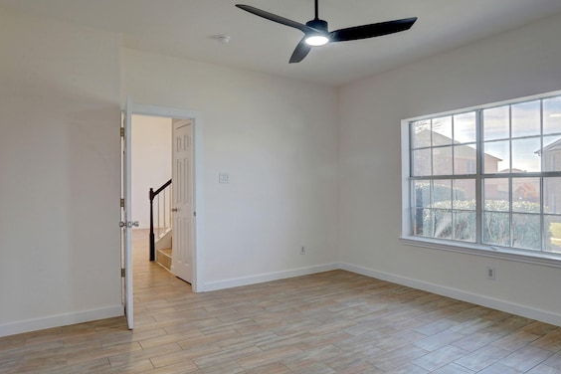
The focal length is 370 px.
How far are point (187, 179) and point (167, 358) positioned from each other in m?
2.55

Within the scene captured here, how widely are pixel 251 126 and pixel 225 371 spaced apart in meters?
3.09

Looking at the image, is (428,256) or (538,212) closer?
(538,212)

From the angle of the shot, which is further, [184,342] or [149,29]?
[149,29]

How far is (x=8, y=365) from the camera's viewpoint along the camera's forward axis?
261 cm

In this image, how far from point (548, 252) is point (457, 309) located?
100cm

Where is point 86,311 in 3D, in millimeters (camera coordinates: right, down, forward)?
(-1830, 1175, 3460)

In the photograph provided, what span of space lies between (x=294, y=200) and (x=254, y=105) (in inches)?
56.1

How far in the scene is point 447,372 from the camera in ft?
8.07

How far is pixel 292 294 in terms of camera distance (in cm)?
426

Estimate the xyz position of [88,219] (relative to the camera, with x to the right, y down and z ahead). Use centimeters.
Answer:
(-183, 31, 350)

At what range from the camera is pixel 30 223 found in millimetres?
3258

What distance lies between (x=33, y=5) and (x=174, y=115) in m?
1.58

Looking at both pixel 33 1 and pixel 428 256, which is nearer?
pixel 33 1

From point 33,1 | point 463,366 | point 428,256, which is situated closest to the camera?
point 463,366

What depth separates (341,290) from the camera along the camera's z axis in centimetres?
440

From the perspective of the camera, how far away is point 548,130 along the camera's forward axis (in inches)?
133

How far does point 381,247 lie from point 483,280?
1398mm

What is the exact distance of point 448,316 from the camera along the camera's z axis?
3487 millimetres

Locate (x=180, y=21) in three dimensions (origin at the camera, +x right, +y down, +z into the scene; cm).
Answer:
(-91, -151, 335)

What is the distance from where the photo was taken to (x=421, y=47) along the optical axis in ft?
13.0

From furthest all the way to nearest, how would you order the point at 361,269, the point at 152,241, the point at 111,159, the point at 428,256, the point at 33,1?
the point at 152,241
the point at 361,269
the point at 428,256
the point at 111,159
the point at 33,1

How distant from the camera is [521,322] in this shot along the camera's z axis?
3289 mm
